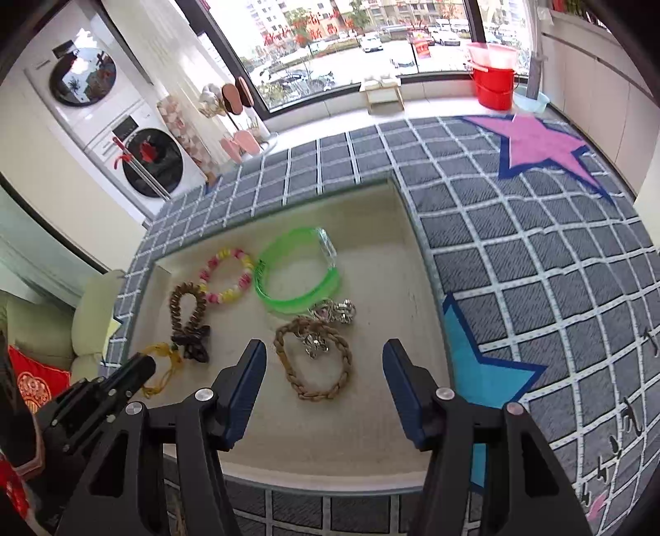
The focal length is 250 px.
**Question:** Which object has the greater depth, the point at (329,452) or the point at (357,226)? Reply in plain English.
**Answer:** As for the point at (329,452) and the point at (357,226), the farther away is the point at (357,226).

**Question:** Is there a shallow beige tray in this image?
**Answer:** Yes

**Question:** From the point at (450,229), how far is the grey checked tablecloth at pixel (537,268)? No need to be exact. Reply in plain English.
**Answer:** The straight-line distance between the point at (450,229) and the grey checked tablecloth at pixel (537,268) is 3 in.

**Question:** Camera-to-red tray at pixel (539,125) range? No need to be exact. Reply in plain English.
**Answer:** I don't see the red tray anywhere in the frame.

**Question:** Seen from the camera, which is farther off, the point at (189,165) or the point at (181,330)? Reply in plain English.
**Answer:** Of the point at (189,165) and the point at (181,330), the more remote from the camera is the point at (189,165).

